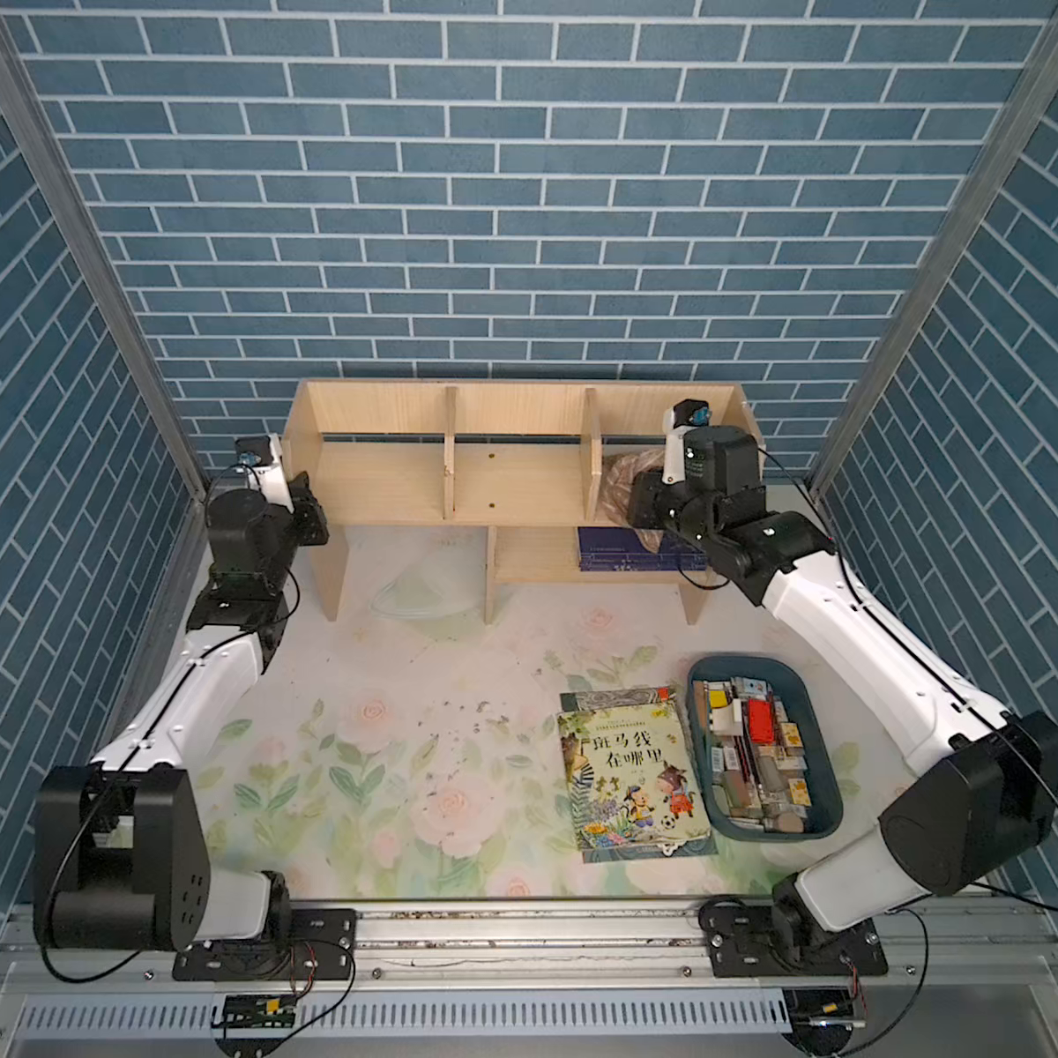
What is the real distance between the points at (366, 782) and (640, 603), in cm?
51.0
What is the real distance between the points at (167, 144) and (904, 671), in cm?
98.7
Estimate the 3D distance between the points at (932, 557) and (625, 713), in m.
0.515
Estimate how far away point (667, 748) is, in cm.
89.5
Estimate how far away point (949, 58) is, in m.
0.758
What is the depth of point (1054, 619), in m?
0.757
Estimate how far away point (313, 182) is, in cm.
85.2
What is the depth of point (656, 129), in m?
0.805
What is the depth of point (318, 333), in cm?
102.7
